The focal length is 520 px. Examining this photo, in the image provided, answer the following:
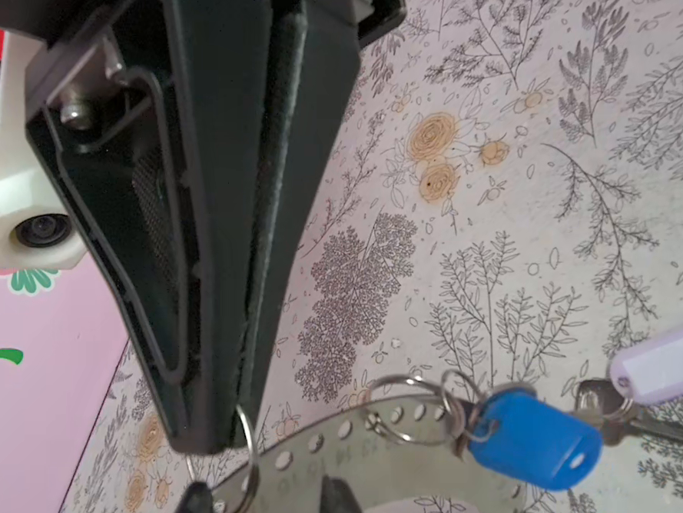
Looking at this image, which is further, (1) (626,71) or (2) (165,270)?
(1) (626,71)

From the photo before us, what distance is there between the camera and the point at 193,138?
0.257ft

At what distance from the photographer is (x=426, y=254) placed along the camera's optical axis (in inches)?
13.36

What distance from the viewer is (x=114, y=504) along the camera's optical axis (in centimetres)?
43.1

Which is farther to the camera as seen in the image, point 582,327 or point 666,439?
point 582,327

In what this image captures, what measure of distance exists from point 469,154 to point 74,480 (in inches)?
18.06

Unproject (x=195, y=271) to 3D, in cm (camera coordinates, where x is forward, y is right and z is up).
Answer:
(8.7, -2.6, -0.2)

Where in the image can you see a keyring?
(352,454)

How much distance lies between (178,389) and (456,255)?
0.824 feet

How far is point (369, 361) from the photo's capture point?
332 mm

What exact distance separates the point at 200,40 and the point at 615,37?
316mm

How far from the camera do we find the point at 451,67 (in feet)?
1.309

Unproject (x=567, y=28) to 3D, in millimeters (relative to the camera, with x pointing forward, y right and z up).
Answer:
(344, 142, 138)

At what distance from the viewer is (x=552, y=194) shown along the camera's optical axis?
0.994ft

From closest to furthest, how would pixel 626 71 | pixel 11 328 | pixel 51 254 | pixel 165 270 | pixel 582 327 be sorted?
pixel 165 270 → pixel 51 254 → pixel 582 327 → pixel 626 71 → pixel 11 328

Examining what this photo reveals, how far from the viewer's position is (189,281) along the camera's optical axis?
8.7 cm

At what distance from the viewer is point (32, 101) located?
4.13 inches

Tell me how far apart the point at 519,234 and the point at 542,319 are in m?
0.049
